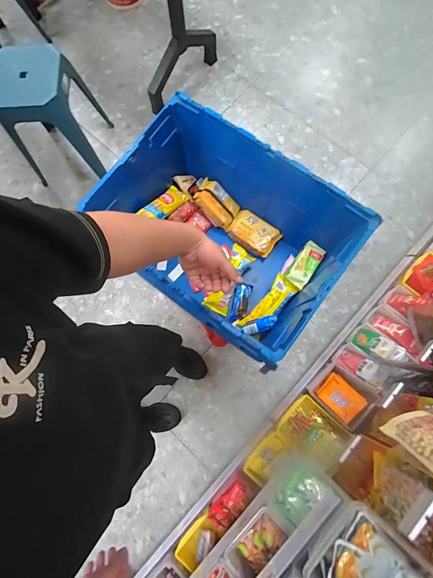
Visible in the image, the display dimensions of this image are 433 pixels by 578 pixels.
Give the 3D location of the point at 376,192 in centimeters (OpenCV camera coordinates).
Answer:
(82.6, -49.3, 158.3)

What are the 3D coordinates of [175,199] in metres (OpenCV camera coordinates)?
(-0.127, -0.271, 0.903)

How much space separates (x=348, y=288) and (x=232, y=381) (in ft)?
2.341

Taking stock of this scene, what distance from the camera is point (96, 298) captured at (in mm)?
1416

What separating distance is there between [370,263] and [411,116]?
93.2cm

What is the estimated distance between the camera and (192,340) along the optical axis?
1.370 meters

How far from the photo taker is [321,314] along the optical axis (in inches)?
54.74

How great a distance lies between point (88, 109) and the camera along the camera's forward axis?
1.661 m

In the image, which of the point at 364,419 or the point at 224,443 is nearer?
the point at 364,419

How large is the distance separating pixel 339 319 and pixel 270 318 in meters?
0.737

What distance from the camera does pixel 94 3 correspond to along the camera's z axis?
180.1 cm

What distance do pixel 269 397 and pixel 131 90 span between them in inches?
69.54

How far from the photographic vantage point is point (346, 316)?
141.9 cm

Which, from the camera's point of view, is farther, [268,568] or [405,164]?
[405,164]

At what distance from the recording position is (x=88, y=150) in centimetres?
131.2

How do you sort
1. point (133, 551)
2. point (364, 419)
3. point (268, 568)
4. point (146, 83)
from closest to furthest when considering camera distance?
point (268, 568) → point (364, 419) → point (133, 551) → point (146, 83)

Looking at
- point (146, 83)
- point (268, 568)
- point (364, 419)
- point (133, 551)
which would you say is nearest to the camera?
point (268, 568)

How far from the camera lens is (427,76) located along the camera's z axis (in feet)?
5.976

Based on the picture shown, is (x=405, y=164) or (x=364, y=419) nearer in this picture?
(x=364, y=419)

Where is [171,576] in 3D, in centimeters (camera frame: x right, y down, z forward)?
(-15.6, 98.6, 96.7)

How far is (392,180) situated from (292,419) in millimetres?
1338

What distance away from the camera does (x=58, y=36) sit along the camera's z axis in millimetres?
1745

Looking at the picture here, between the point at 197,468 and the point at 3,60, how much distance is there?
6.053 feet
